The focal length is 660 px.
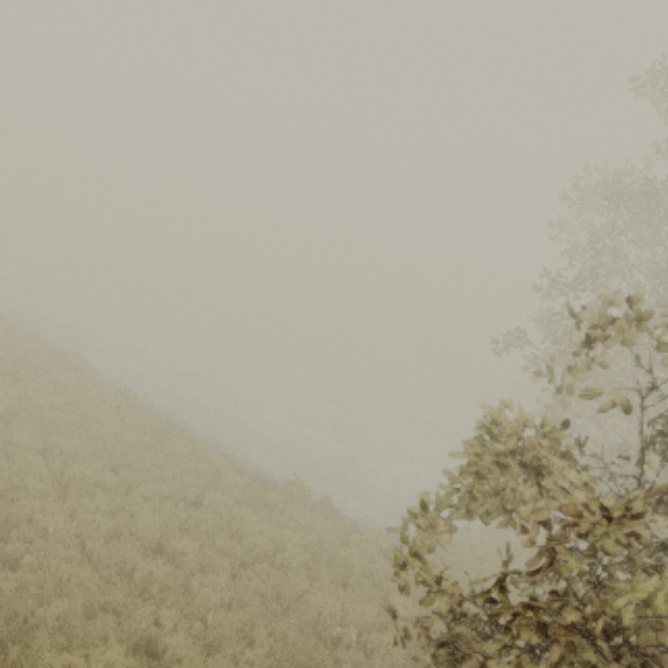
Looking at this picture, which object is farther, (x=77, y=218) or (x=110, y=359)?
(x=77, y=218)

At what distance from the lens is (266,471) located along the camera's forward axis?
16622 millimetres

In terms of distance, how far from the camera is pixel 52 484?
1078cm

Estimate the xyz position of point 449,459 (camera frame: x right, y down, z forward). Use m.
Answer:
(4.40, 5.08, 26.57)

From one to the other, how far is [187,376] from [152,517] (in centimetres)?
1268

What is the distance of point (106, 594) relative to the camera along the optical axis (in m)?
8.47

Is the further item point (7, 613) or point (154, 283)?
point (154, 283)

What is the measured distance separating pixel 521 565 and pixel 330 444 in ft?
25.3

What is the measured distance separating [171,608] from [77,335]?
52.8 feet

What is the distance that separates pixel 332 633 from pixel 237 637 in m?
1.86

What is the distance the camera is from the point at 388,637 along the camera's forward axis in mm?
9833

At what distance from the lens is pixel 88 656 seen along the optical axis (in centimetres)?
745

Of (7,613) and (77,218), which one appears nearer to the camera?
(7,613)

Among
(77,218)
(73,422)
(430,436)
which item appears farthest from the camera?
(77,218)

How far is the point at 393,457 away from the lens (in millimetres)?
23647

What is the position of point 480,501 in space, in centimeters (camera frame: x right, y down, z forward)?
(105, 126, 497)

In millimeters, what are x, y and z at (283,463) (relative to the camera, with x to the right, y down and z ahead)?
(-1458, 3602, 17845)

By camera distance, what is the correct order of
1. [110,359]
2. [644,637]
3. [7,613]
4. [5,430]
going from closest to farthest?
[644,637], [7,613], [5,430], [110,359]

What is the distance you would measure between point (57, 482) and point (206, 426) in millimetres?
7546

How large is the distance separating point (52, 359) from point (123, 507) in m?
7.02
